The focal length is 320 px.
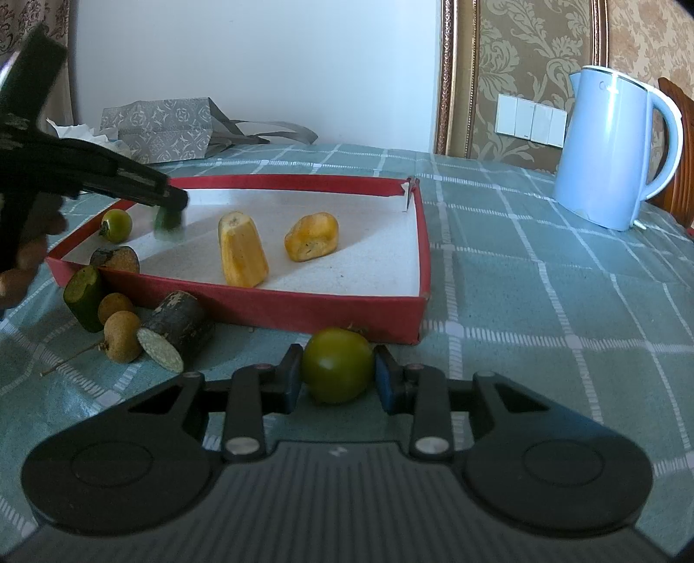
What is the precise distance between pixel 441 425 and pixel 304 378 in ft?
0.248

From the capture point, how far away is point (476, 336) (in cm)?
18.8

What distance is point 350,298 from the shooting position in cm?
16.5

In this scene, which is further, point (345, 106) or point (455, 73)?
point (345, 106)

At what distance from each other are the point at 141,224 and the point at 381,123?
612 millimetres

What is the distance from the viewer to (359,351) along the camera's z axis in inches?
5.08

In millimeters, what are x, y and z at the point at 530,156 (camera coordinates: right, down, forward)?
(434, -270, 601)

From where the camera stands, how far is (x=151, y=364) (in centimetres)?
16.4

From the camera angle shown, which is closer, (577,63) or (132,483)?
(132,483)

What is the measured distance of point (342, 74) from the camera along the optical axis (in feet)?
2.210

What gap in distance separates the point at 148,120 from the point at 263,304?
1.850 ft

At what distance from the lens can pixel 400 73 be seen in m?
0.647

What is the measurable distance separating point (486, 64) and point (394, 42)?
8.79 inches

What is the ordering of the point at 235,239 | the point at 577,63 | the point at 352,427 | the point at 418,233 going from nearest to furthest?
1. the point at 352,427
2. the point at 235,239
3. the point at 418,233
4. the point at 577,63

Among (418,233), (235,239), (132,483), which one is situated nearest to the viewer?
(132,483)

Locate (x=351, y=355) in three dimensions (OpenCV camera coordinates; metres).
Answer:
(0.005, 0.032, 0.126)

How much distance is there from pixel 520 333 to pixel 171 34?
1.066 metres

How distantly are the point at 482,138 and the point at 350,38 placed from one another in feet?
1.276

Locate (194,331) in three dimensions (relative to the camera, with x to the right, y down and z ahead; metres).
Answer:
(-0.077, 0.030, 0.161)

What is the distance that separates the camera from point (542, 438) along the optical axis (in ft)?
0.168

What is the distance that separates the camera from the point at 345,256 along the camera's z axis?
10.23 inches

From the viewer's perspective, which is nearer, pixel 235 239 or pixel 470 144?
pixel 235 239

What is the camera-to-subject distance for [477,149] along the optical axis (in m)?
0.626
